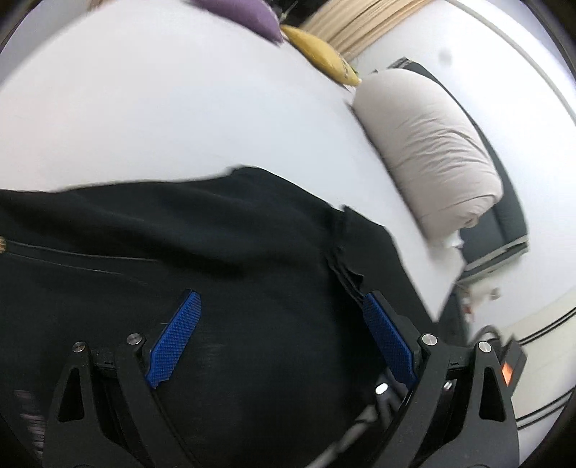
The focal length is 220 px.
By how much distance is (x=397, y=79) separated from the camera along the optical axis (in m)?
0.56

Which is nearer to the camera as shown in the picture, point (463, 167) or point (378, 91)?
point (463, 167)

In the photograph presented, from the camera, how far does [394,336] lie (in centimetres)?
7.2

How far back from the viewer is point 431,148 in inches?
19.82

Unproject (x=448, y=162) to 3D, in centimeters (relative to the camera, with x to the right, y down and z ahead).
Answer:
(45.3, -20.3, 46.2)

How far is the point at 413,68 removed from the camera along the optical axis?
1.54 m

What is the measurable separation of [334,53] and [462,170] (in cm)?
83.9

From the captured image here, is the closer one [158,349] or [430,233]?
[158,349]

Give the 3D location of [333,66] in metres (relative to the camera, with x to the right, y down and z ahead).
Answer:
(0.234, -0.787, 0.798)

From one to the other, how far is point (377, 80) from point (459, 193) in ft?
1.65

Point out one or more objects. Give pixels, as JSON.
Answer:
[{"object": "black pants", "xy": [180, 245]}]

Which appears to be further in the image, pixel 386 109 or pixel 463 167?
pixel 386 109

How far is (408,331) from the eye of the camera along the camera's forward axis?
72mm

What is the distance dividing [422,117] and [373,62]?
2.57m

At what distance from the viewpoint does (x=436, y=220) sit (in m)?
0.53

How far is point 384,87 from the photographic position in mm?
593

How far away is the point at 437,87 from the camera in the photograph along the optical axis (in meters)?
0.50
